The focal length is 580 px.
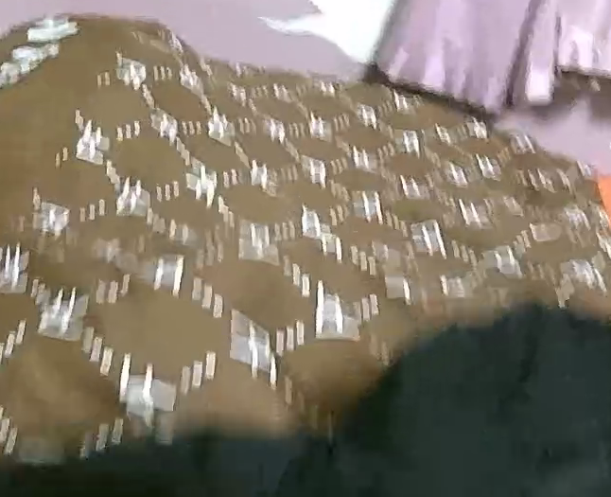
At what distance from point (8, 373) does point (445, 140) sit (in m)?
0.542

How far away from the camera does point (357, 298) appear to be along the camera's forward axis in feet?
1.036

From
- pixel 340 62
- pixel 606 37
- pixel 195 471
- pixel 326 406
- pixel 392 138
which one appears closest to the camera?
pixel 195 471

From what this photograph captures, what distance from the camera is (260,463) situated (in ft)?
0.640

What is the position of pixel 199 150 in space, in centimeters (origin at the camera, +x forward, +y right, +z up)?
(47.9, -8.9, 8.5)

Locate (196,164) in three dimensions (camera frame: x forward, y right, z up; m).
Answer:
(0.461, -0.088, 0.070)

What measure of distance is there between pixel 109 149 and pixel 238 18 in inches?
19.77

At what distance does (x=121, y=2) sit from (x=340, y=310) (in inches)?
30.17

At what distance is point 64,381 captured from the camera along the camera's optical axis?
0.239 m

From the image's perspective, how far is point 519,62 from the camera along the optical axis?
0.769 m

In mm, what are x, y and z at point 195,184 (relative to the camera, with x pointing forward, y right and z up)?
(437, -84, 51)

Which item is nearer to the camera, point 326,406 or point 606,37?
point 326,406

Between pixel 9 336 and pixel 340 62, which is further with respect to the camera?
pixel 340 62

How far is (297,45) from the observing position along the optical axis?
882 millimetres

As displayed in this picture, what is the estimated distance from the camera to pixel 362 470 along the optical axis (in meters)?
0.190

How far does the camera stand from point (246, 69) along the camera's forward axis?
655 millimetres

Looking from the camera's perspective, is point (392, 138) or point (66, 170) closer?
point (66, 170)

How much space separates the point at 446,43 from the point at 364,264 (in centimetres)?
58.4

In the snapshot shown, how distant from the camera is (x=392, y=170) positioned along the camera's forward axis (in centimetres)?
56.6

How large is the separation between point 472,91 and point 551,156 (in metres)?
0.208

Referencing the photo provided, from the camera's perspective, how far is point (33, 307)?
276 mm

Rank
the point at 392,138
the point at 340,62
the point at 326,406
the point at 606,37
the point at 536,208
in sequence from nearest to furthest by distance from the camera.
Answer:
the point at 326,406 → the point at 536,208 → the point at 392,138 → the point at 606,37 → the point at 340,62

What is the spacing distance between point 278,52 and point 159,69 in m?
0.393
